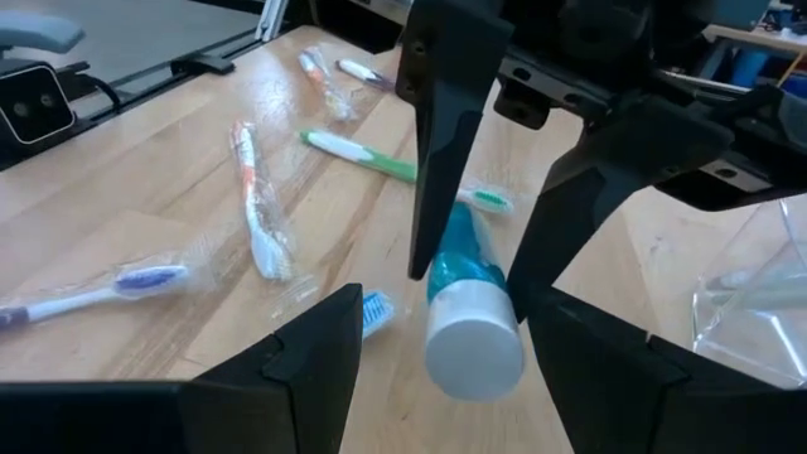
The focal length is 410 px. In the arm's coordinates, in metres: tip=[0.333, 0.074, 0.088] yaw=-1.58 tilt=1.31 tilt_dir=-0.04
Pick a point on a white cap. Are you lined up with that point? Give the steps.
White cap: pixel (474, 352)
Spot straight below the gripper: (444, 297)
Error right in the picture ≈ 0.004 m
Error up in the picture ≈ -0.021 m
Picture right, in the arm's axes = (cos(yaw), sin(yaw)) = (cos(-1.58), sin(-1.58)) = (-0.009, -1.000)
Picture up, in the arm's axes = (-sin(yaw), cos(yaw)) = (1.000, -0.009)
Move = error right * picture right + error up * picture up = 0.004 * (-0.009, -1.000) + (-0.021) * (1.000, -0.009) = (-0.021, -0.004) m
Goal = tip + move = (0.333, 0.074) + (-0.021, -0.004) = (0.312, 0.070) m
Length of the move = sqrt((-0.021)^2 + (-0.004)^2) = 0.021 m
Lined up (within 0.02 m)? 0.021 >= 0.02, so no
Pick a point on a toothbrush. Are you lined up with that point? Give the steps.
Toothbrush: pixel (153, 281)
Spot straight below the gripper: (444, 297)
Error right in the picture ≈ -0.126 m
Error up in the picture ≈ 0.067 m
Picture right, in the arm's axes = (cos(yaw), sin(yaw)) = (cos(-1.58), sin(-1.58)) = (-0.009, -1.000)
Picture up, in the arm's axes = (-sin(yaw), cos(yaw)) = (1.000, -0.009)
Move = error right * picture right + error up * picture up = -0.126 * (-0.009, -1.000) + 0.067 * (1.000, -0.009) = (0.068, 0.125) m
Goal = tip + move = (0.333, 0.074) + (0.068, 0.125) = (0.401, 0.199) m
Length of the move = sqrt(0.068^2 + 0.125^2) = 0.142 m
Lined up (within 0.02 m)? 0.142 >= 0.02, so no
